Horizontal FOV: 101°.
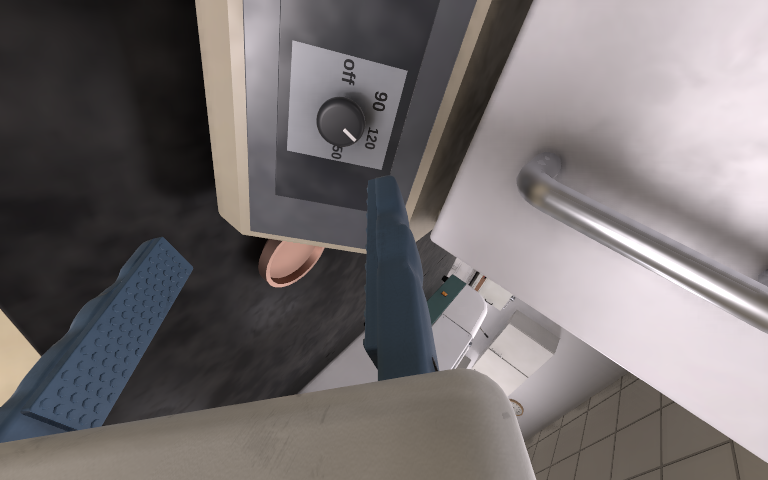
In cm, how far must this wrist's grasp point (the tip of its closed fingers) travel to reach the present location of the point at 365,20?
12.7

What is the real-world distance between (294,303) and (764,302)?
578mm

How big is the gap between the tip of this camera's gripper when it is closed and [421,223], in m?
0.195

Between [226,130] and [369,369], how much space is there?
2.707 ft

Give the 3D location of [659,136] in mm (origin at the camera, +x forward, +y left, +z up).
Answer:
(172, -148, 56)

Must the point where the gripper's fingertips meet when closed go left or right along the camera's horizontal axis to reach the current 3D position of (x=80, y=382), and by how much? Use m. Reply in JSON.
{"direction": "left", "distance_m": 0.091}

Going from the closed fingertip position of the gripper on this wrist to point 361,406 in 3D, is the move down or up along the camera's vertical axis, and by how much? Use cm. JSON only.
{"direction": "down", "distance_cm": 4.3}

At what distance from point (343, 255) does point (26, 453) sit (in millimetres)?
589

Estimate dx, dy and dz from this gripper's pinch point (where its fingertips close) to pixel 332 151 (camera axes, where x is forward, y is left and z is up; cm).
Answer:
(10.8, 3.5, 5.1)

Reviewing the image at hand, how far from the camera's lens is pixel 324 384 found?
2.826 ft

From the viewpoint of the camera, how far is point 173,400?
1.543 ft

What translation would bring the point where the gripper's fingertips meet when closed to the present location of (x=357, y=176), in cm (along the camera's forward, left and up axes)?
(12.3, 1.7, 3.5)

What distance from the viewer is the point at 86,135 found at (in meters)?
0.221

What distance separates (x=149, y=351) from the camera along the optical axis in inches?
14.90

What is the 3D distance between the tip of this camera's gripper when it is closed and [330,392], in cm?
9.0

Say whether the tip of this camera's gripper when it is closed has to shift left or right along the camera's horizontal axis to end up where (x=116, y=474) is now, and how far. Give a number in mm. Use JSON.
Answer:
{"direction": "left", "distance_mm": 42}

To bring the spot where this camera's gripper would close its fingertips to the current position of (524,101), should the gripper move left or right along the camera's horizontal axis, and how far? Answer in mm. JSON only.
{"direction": "right", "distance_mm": 93}

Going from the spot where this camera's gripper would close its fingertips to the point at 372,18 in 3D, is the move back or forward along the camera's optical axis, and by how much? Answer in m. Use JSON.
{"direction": "forward", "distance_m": 0.054}

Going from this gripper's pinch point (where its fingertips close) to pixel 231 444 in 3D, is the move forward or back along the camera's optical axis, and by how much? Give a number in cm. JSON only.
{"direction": "back", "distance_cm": 8.2}

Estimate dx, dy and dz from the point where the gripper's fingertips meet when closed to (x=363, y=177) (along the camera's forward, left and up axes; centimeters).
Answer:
(12.4, 1.2, 3.4)
